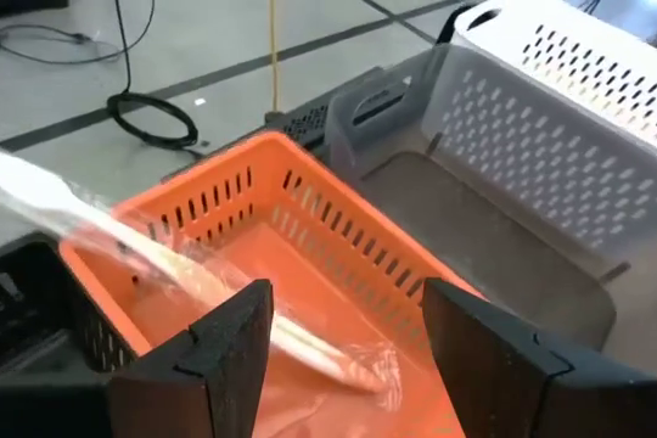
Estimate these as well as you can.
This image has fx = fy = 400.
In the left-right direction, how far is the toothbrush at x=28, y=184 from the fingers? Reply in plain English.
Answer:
4 inches to the left, approximately.
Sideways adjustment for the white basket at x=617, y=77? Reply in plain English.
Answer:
Approximately 10 inches to the right.
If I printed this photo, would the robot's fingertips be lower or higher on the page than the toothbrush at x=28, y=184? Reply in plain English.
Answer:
In the photo, the robot's fingertips appear lower than the toothbrush at x=28, y=184.
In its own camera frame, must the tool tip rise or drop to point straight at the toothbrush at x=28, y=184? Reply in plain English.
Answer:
Camera frame says up.
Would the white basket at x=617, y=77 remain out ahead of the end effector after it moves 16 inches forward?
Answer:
No.
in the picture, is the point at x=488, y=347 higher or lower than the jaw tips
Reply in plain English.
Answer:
The point at x=488, y=347 is lower in the picture.
